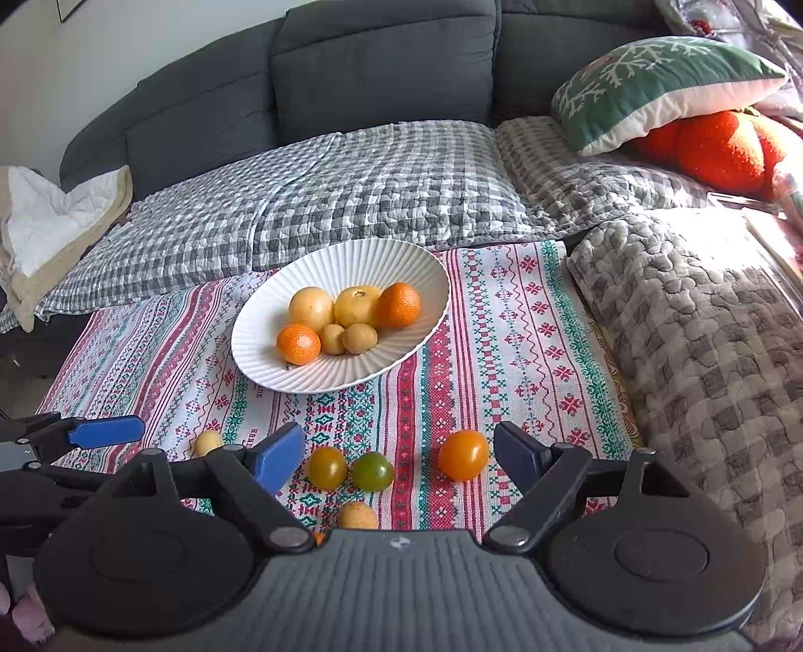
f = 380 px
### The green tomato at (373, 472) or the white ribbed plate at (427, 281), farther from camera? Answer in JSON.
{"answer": "white ribbed plate"}

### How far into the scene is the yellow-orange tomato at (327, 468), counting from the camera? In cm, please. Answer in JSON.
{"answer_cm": 24.3}

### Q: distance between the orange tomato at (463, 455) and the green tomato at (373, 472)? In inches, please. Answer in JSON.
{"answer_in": 2.4}

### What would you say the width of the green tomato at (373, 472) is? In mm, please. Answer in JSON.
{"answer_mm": 28}

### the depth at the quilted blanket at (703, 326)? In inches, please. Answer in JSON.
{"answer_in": 8.0}

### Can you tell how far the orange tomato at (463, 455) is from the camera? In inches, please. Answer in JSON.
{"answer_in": 8.9}

